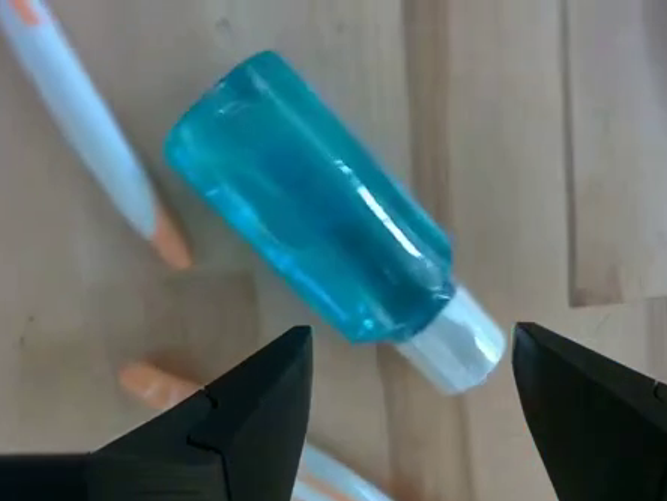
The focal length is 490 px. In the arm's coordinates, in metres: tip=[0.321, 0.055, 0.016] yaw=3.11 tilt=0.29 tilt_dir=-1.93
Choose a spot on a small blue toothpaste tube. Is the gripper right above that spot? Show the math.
Small blue toothpaste tube: pixel (320, 226)
Spot straight below the gripper: (418, 341)
Gap right in the image ≈ -0.022 m
Gap up in the image ≈ 0.026 m
Image right, in the arm's axes = (cos(yaw), sin(yaw)) = (cos(3.11), sin(3.11)) = (-1.000, 0.032)
Image up, in the arm's axes = (-sin(yaw), cos(yaw)) = (-0.032, -1.000)
Move = gap right × image right + gap up × image up = -0.022 × (-1.000, 0.032) + 0.026 × (-0.032, -1.000) = (0.021, -0.027) m
Target = tip + move = (0.321, 0.055) + (0.021, -0.027) = (0.342, 0.028) m
Length of the move = √(0.021² + (-0.027)²) = 0.034 m
Lined up (within 0.02 m)? 0.034 ≥ 0.02, so no
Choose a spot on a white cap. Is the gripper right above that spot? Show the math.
White cap: pixel (457, 345)
Spot straight below the gripper: (418, 341)
Gap right in the image ≈ 0.010 m
Gap up in the image ≈ -0.002 m
Image right, in the arm's axes = (cos(yaw), sin(yaw)) = (cos(3.11), sin(3.11)) = (-1.000, 0.032)
Image up, in the arm's axes = (-sin(yaw), cos(yaw)) = (-0.032, -1.000)
Move = gap right × image right + gap up × image up = 0.010 × (-1.000, 0.032) + (-0.002) × (-0.032, -1.000) = (-0.010, 0.002) m
Target = tip + move = (0.321, 0.055) + (-0.010, 0.002) = (0.311, 0.057) m
Length of the move = √((-0.010)² + 0.002²) = 0.010 m
Lined up (within 0.02 m)? 0.010 < 0.02, so yes
